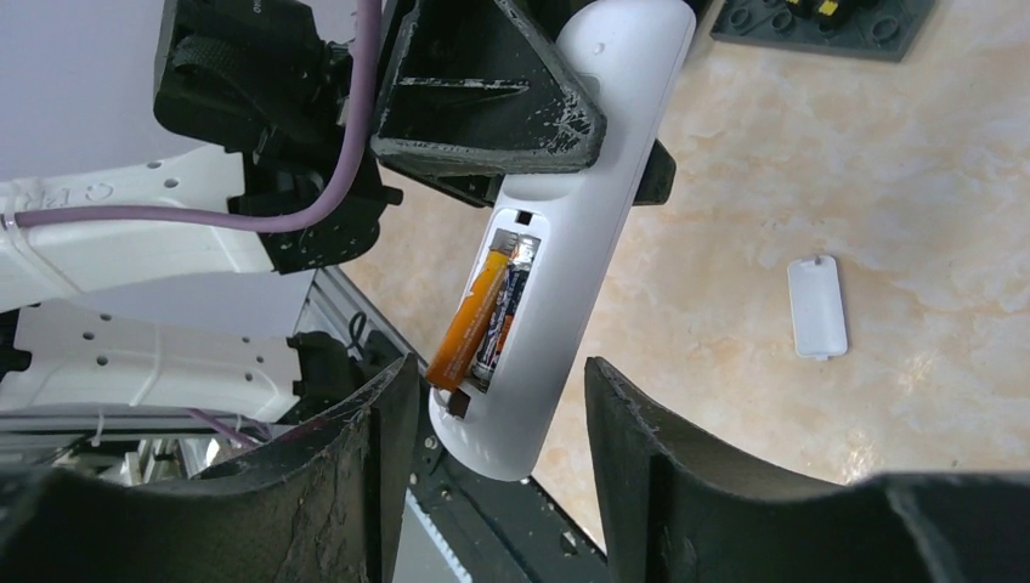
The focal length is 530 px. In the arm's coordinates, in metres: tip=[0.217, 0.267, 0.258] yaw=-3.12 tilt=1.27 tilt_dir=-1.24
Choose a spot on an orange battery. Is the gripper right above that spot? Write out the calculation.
Orange battery: at (452, 361)
Where the gripper would land: (501, 367)
Offset right in the image ≈ -0.010 m
Offset up in the image ≈ 0.001 m
Image right, in the arm's axes = (cos(yaw), sin(yaw)) = (cos(-3.12), sin(-3.12)) = (-1.000, -0.022)
Image up, in the arm's axes = (-sin(yaw), cos(yaw)) = (0.022, -1.000)
Move = offset right × image right + offset up × image up = -0.010 × (-1.000, -0.022) + 0.001 × (0.022, -1.000) = (0.010, -0.001) m
Target = tip + move = (0.217, 0.267) + (0.010, -0.001) = (0.227, 0.266) m
Length of the move = √(0.010² + (-0.001)²) = 0.010 m
Lined up (within 0.02 m)? 0.010 < 0.02, so yes
